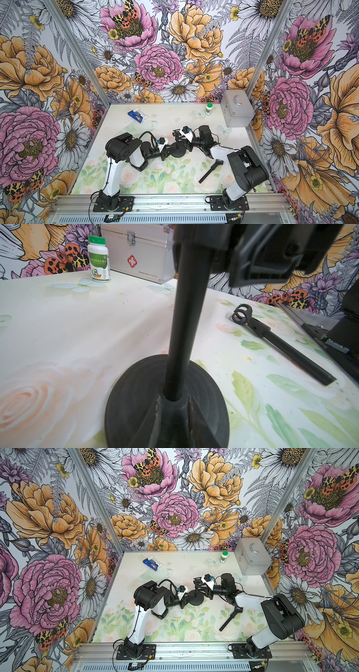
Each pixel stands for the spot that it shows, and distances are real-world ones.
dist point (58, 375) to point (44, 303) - 18.6 centimetres
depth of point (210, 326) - 27.7 centimetres
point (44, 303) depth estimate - 23.8 centimetres
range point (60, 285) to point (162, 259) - 29.6 centimetres
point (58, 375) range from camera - 13.5 centimetres
